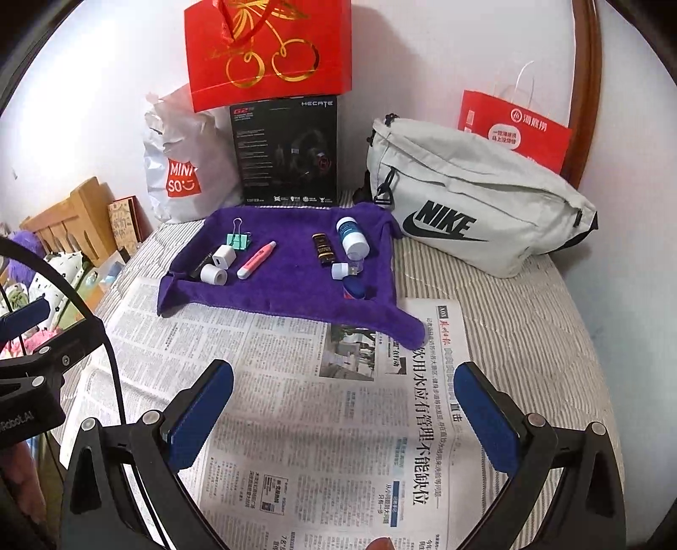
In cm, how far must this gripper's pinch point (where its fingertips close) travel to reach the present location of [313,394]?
15.3

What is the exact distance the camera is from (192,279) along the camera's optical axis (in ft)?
1.195

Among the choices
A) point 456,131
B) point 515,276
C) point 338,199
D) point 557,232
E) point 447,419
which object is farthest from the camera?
point 338,199

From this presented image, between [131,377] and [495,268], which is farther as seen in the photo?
[495,268]

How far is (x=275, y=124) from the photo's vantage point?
404 millimetres

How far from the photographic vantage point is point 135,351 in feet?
0.906

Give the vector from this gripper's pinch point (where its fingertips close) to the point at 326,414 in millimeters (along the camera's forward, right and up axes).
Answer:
(111, -19, -91)

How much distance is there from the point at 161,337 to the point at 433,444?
36.7cm

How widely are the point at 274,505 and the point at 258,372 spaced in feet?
0.495

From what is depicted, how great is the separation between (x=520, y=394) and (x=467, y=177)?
32.3 cm

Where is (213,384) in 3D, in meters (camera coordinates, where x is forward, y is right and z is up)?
(0.086, -0.050, -0.037)

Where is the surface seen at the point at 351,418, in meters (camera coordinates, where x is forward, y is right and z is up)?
(0.237, 0.008, -0.130)

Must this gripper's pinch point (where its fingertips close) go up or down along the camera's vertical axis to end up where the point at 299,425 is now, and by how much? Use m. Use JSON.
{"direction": "down", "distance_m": 0.100}

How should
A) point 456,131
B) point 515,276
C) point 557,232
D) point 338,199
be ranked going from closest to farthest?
1. point 557,232
2. point 456,131
3. point 515,276
4. point 338,199

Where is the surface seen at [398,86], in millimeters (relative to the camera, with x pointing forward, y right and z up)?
(410, 112, 414)

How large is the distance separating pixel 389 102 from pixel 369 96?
4.4cm

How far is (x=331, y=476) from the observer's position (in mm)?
195

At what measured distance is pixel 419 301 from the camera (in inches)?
13.55

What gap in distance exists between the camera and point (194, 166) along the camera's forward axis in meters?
0.387

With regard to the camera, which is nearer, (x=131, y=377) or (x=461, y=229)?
(x=131, y=377)

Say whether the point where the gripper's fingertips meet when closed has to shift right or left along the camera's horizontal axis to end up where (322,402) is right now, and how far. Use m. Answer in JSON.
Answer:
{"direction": "left", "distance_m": 0.024}

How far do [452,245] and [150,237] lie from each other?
2.089 ft

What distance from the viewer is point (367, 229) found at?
0.442m

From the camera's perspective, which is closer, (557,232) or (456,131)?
(557,232)

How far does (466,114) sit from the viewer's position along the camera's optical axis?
0.383 m

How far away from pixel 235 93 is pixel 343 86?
0.659ft

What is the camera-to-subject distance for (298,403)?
24.9 centimetres
